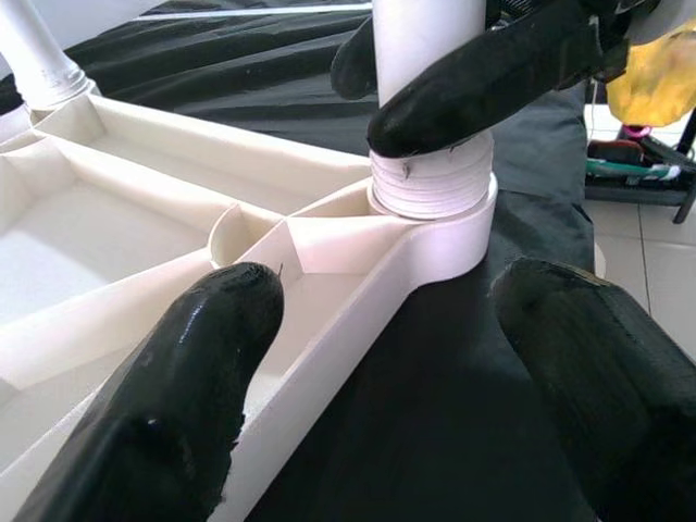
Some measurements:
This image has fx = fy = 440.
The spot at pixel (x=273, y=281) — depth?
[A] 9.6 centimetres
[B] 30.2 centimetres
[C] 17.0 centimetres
A
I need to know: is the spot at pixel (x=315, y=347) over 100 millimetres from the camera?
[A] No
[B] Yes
B
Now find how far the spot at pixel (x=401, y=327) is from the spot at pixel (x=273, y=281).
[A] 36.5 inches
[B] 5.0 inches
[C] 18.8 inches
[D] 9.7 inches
B
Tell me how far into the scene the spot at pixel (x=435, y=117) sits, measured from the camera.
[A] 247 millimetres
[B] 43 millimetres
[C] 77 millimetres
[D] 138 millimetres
D
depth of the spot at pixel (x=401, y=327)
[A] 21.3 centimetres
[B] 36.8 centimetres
A
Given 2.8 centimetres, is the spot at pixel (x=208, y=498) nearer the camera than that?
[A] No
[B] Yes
A
